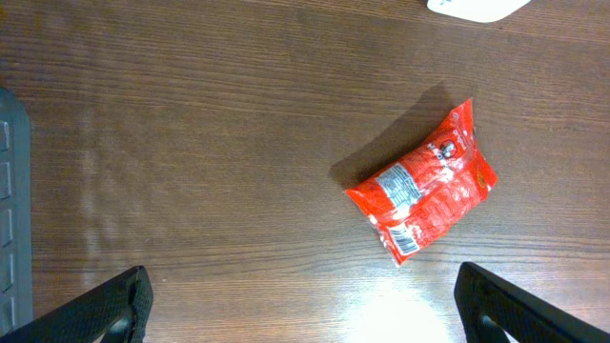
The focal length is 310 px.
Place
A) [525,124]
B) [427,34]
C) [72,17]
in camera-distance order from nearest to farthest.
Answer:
[72,17]
[427,34]
[525,124]

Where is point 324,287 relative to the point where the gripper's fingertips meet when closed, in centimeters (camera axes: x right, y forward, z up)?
(2.1, 25.3, -9.6)

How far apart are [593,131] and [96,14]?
57.1cm

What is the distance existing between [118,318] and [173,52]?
0.884 feet

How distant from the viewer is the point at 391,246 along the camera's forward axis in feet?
1.089

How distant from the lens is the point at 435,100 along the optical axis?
34.5cm

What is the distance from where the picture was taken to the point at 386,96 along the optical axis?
1.095 ft

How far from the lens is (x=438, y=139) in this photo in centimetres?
31.5

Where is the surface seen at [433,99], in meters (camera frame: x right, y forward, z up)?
(0.141, 0.344, 0.081)

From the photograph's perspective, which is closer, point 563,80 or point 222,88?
point 222,88

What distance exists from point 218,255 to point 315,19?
0.857ft

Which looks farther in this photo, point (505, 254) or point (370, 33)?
point (505, 254)

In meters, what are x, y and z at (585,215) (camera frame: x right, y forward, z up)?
(0.367, 0.402, -0.057)

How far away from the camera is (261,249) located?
1.080 ft

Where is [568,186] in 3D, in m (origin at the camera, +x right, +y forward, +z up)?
(0.336, 0.392, -0.018)

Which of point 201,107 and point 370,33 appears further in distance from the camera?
point 370,33

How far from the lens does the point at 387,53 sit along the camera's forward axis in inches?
12.93

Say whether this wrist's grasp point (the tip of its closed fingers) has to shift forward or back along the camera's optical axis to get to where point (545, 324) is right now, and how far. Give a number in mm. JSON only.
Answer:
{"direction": "back", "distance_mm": 33}

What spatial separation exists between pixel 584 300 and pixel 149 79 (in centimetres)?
60.6

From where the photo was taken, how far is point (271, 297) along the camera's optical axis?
1.108 ft

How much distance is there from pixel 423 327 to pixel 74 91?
45.4cm

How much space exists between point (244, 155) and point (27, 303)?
240 millimetres

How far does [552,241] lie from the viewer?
39.8 cm

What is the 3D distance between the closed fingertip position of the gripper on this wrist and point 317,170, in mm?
238

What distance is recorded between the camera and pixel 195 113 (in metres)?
0.301

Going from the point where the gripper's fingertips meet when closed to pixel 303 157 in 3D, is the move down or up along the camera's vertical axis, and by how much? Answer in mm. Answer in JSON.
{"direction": "up", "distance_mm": 49}

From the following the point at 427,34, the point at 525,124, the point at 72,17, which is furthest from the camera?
the point at 525,124
